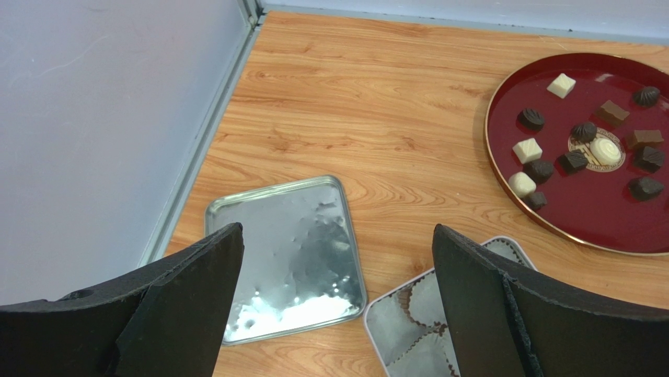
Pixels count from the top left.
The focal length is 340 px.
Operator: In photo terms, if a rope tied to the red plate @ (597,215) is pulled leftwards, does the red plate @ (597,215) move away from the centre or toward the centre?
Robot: toward the centre
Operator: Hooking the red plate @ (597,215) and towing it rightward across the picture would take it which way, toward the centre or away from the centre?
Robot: away from the centre
